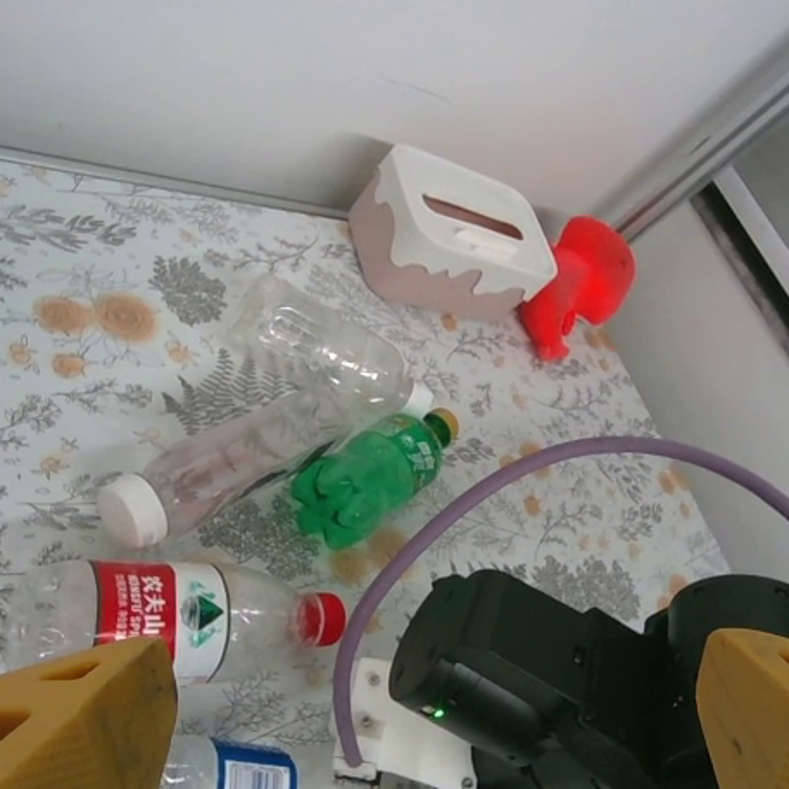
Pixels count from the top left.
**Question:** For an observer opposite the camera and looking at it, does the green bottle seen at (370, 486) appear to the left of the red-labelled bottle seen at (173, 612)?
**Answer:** yes

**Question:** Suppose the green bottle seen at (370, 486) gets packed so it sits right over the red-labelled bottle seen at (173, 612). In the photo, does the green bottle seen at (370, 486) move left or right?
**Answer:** left

